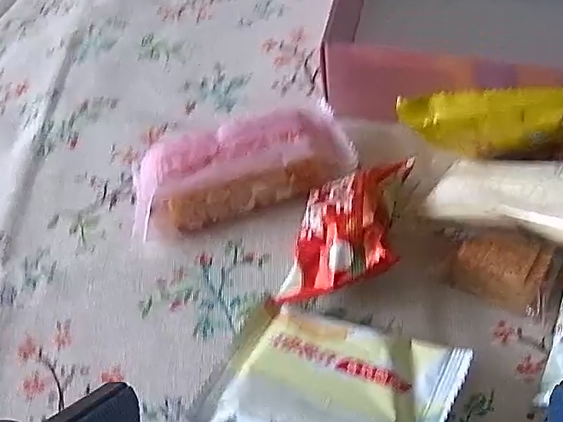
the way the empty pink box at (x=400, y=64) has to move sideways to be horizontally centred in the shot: left.
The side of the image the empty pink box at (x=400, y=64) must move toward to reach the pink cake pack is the left.
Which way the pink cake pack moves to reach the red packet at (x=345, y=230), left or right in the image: right.
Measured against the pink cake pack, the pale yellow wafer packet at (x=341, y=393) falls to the right in the image.
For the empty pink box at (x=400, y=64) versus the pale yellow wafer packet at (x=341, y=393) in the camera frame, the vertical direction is up.
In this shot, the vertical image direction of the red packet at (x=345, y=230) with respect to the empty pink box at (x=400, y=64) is down.
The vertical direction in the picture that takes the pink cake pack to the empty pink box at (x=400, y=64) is up.
